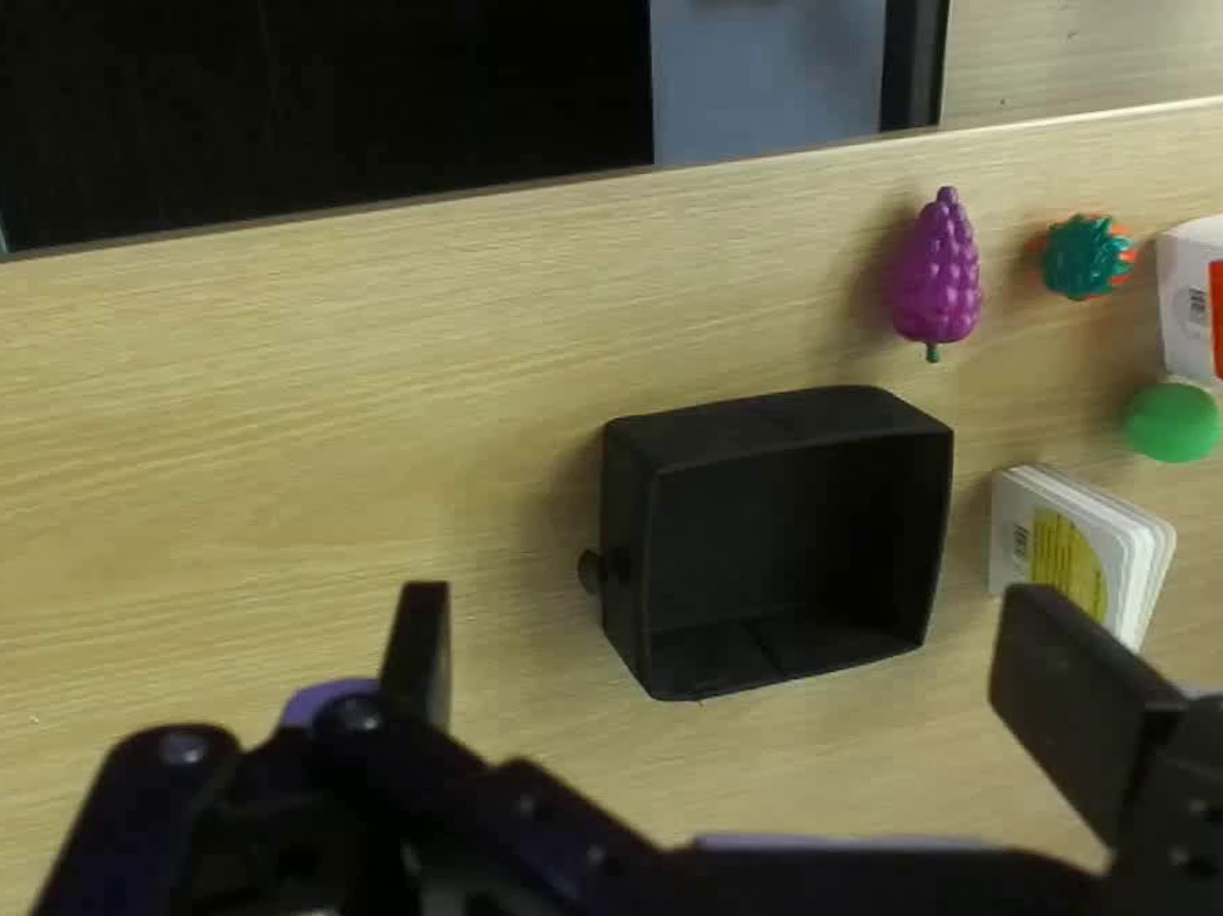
> Which word should go in the gap of 'in real life, the black basket seen at (777, 429) is ___ than the green ball seen at (1171, 422)', bigger or smaller?
(1) bigger
(2) smaller
(1) bigger
> In photo terms, if a rope tied to the grapes seen at (937, 282) is pulled leftwards, does the grapes seen at (937, 282) move toward the centre or away from the centre?
(1) toward the centre
(2) away from the centre
(1) toward the centre
> Set down on a tray, which would leave less free space on it, the black basket seen at (777, 429) or the green ball seen at (1171, 422)?
(1) the green ball
(2) the black basket
(2) the black basket
> Dragging a cursor across the photo from the right edge to the left edge, which would it pass first, the green ball seen at (1171, 422) or the grapes seen at (937, 282)?
(1) the green ball
(2) the grapes
(1) the green ball
